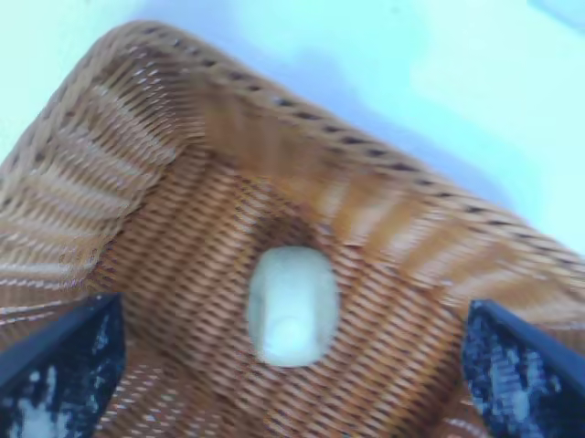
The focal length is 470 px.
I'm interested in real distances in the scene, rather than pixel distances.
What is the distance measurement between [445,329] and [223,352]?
5.41 inches

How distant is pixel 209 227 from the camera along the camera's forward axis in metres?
0.308

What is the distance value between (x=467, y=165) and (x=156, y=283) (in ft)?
0.692

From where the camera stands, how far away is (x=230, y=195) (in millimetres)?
311

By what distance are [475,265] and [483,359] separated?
13.9 centimetres

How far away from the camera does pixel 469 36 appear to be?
0.309 meters

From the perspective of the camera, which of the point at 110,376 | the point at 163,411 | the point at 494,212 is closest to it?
the point at 110,376

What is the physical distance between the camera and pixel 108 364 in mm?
111

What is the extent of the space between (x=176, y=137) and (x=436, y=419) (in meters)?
0.235

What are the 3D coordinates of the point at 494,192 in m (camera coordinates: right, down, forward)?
(0.121, -0.010, 0.287)

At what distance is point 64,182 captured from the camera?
24.9cm

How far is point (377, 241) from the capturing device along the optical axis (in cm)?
28.0

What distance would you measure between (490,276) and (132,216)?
22.2cm

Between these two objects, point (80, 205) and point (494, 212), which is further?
point (80, 205)

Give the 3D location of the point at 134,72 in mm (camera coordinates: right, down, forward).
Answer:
(-83, -70, 243)

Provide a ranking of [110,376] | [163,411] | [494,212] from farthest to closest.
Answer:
[163,411] > [494,212] > [110,376]

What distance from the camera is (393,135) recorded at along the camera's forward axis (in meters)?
0.304

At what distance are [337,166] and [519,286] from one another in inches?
4.20

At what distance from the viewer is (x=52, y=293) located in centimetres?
28.2

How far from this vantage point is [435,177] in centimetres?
22.0

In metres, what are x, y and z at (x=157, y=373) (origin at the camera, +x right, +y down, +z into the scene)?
(-0.082, 0.099, 0.282)

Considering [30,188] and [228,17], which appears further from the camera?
[228,17]

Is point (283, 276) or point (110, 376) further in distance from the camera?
point (283, 276)
